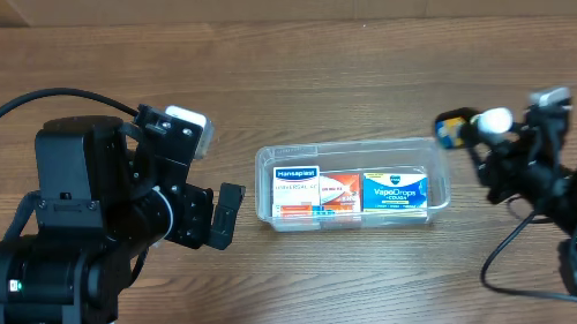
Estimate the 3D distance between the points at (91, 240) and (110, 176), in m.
0.063
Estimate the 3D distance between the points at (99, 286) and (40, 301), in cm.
3.6
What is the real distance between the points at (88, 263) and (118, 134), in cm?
10.8
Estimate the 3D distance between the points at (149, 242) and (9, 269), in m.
0.130
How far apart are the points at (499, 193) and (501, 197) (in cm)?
1.7
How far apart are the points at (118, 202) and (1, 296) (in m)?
0.123
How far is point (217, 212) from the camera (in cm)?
52.7
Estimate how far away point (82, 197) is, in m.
0.386
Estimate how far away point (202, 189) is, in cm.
50.0
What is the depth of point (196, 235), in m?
0.517
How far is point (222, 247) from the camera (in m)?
0.539
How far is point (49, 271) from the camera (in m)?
0.345
